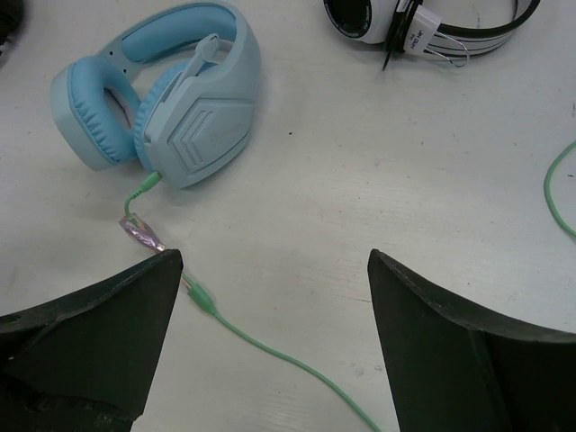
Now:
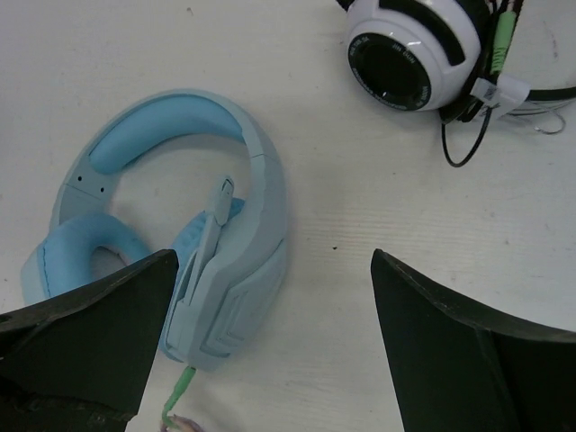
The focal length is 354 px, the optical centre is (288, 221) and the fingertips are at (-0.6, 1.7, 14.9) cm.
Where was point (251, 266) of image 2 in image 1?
[220, 95]
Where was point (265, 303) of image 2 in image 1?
[224, 138]
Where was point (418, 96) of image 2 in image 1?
[365, 19]
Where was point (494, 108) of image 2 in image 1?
[419, 36]
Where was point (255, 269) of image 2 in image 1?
[222, 100]
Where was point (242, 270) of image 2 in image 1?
[214, 91]
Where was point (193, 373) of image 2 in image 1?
[158, 179]
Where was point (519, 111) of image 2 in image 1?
[444, 49]
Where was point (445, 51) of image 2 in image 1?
out of view
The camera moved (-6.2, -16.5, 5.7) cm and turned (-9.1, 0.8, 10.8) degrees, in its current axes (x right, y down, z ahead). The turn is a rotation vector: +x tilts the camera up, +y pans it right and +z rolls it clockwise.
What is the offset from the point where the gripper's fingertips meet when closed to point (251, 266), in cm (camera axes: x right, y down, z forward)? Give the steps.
Match in image 1: (220, 95)
Lens distortion: small
With the camera's turn undone = (220, 95) rotated by (9.1, -0.8, -10.8) degrees = (180, 44)
Parallax in y = 44 - 266 = -222 px
Pixels from centre = 44 - 221 = -177 px
Depth = (focal length * move down - pixels from centre * move ahead) / parallax = (354 * (-16.5) - (-177) * 5.7) / (-222) = (-5841 - (-1008.9)) / (-222) = -4832.1 / (-222) = 21.8 cm
Right of the camera = (x - centre x) * depth / focal length = (251 - 288) * 21.8 / 354 = -2.3 cm
Down from the camera = (y - centre y) * depth / focal length = (266 - 221) * 21.8 / 354 = 2.8 cm
From the fingertips = (right, down, depth) - fingertips = (-2.3, 2.8, 21.8) - (-0.6, 1.7, 14.9) = (-1.7, 1.1, 6.9) cm
Is that point where the fingertips would close? no
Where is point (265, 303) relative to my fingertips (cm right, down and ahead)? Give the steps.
Match in image 1: (224, 138)
Lens distortion: small
With the camera's turn undone = (224, 138) rotated by (9.1, -0.8, -10.8) degrees = (195, 91)
Parallax in y = 91 - 303 = -212 px
Pixels from centre = 91 - 221 = -130 px
Depth = (focal length * move down - pixels from centre * move ahead) / parallax = (354 * (-16.5) - (-130) * 5.7) / (-212) = (-5841 - (-741)) / (-212) = -5100 / (-212) = 24.1 cm
Right of the camera = (x - centre x) * depth / focal length = (265 - 288) * 24.1 / 354 = -1.6 cm
Down from the camera = (y - centre y) * depth / focal length = (303 - 221) * 24.1 / 354 = 5.6 cm
From the fingertips = (right, down, depth) - fingertips = (-1.6, 5.6, 24.1) - (-0.6, 1.7, 14.9) = (-1.0, 3.9, 9.2) cm
Is that point where the fingertips would close? no
